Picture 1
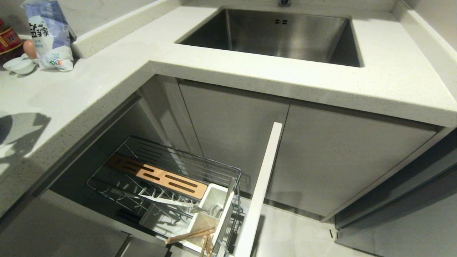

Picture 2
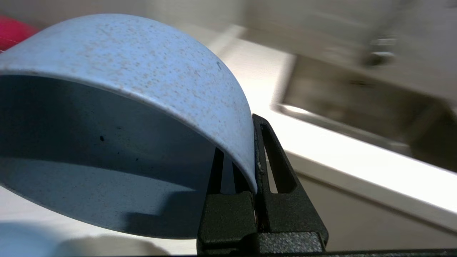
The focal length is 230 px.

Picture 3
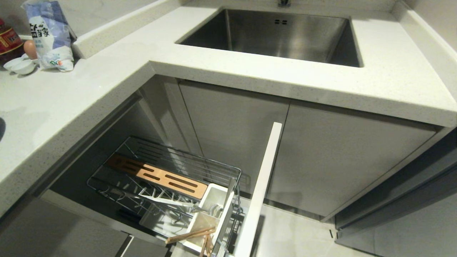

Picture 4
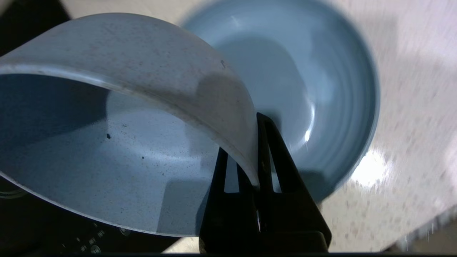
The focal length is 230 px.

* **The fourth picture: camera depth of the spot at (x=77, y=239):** 26.2 cm
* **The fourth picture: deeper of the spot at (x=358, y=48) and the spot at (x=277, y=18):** the spot at (x=277, y=18)
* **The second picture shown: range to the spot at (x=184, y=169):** 19.4 cm
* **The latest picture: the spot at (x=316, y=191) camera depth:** 18.8 cm
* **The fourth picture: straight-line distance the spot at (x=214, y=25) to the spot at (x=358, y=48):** 13.5 cm
